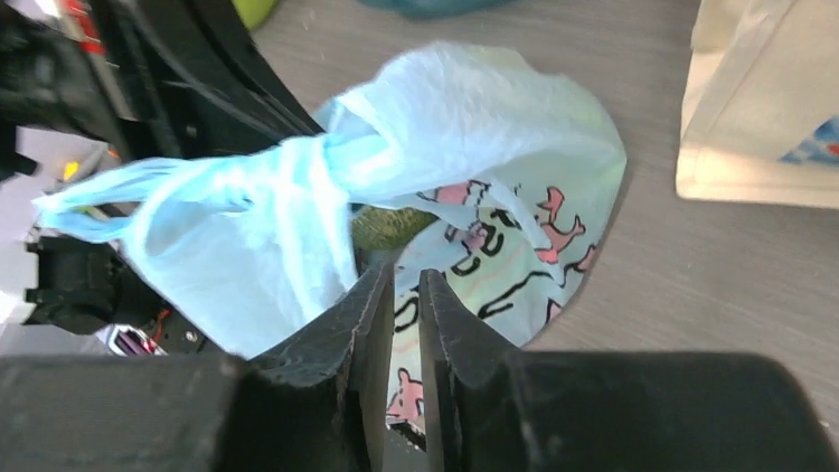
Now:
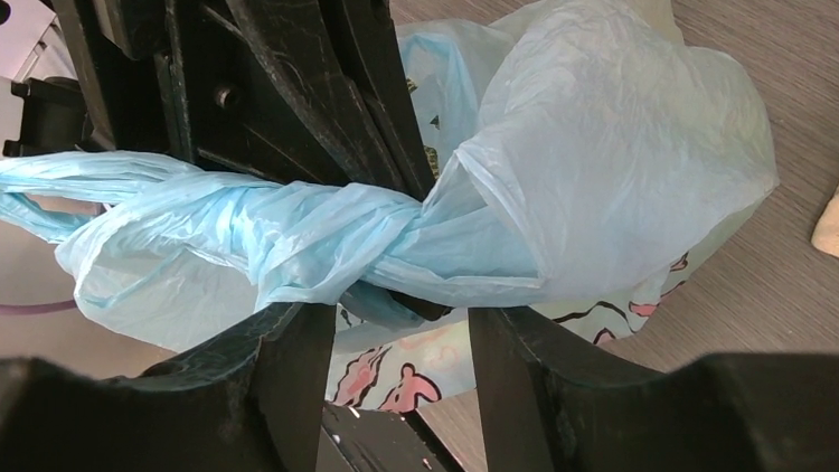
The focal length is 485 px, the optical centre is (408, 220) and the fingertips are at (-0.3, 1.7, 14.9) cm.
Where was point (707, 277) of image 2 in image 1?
[617, 244]
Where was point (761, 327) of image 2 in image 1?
[668, 269]
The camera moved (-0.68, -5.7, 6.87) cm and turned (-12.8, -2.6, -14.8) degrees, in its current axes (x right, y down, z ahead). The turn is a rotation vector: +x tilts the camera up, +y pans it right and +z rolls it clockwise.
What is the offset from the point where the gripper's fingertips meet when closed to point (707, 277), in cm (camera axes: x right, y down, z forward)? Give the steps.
In image 1: (617, 244)
Lens distortion: small
With the camera's turn undone = (617, 244) rotated by (12.8, 2.6, 14.8) degrees = (644, 193)
Disparity in y = 193 - 277 = -84 px
Pixels from centre = 193 - 220 = -27 px
Depth = (focal length × move down - pixels from centre × move ahead) / disparity = (485 × (-5.7) - (-27) × 6.87) / (-84) = (-2764.5 - (-185.49)) / (-84) = -2579.01 / (-84) = 30.7 cm
Right of the camera ≈ 19.1 cm
Down from the camera ≈ 3.7 cm
From the fingertips = (right, down, depth) - fingertips = (19.1, 3.7, 30.7) - (-0.3, 1.7, 14.9) = (19.4, 2.0, 15.8) cm
Between the fingers? no
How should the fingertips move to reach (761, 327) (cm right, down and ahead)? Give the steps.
In image 1: (668, 269)
Lens distortion: small
With the camera's turn undone = (668, 269) rotated by (12.8, 2.6, 14.8) degrees = (686, 230)
Disparity in y = 230 - 327 = -97 px
Pixels from centre = 230 - 220 = 10 px
Depth = (focal length × move down - pixels from centre × move ahead) / disparity = (485 × (-5.7) - 10 × 6.87) / (-97) = (-2764.5 - 68.7) / (-97) = -2833.2 / (-97) = 29.2 cm
Right of the camera ≈ 21.5 cm
Down from the camera ≈ 6.5 cm
From the fingertips = (right, down, depth) - fingertips = (21.5, 6.5, 29.2) - (-0.3, 1.7, 14.9) = (21.8, 4.8, 14.3) cm
Between the fingers? no
